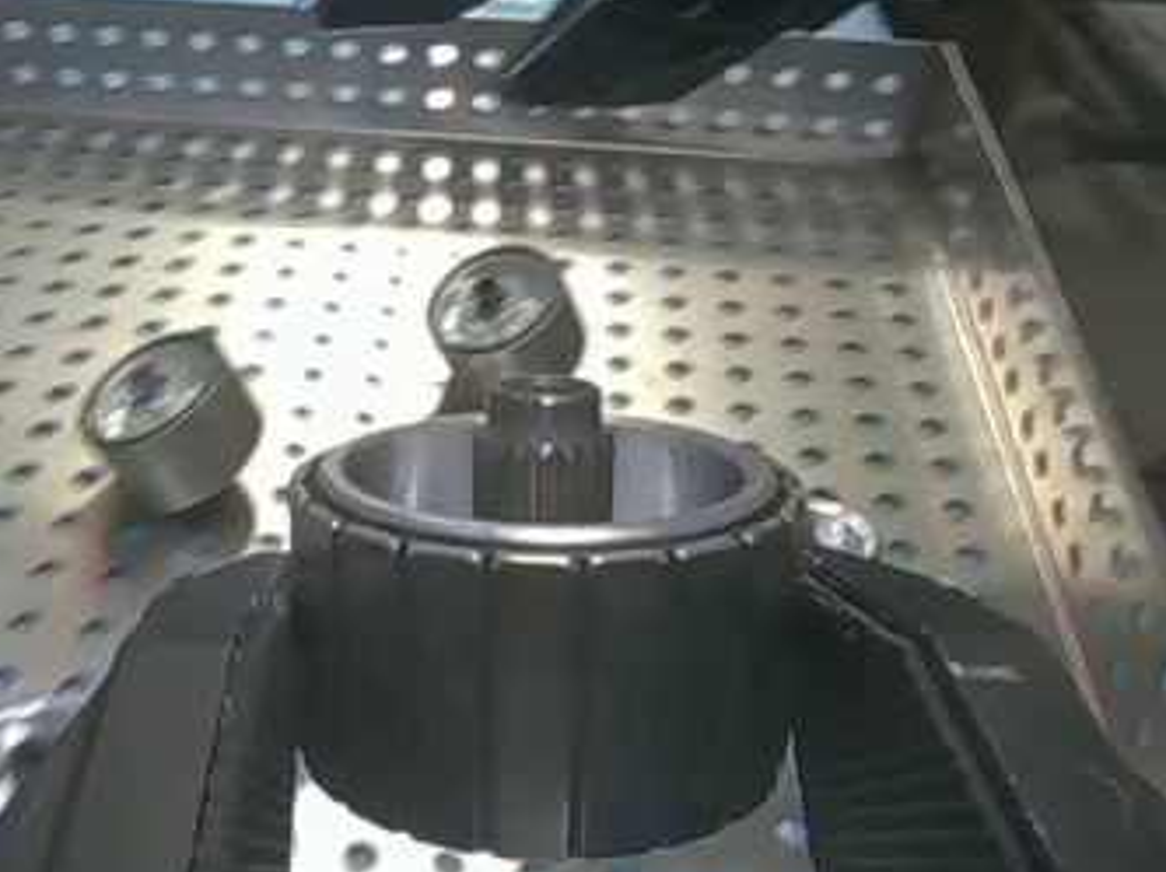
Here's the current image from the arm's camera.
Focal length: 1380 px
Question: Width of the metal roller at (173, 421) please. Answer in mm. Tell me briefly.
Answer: Around 32 millimetres across.

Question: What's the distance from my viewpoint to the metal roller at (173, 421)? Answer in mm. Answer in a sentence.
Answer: That's 280 millimetres.

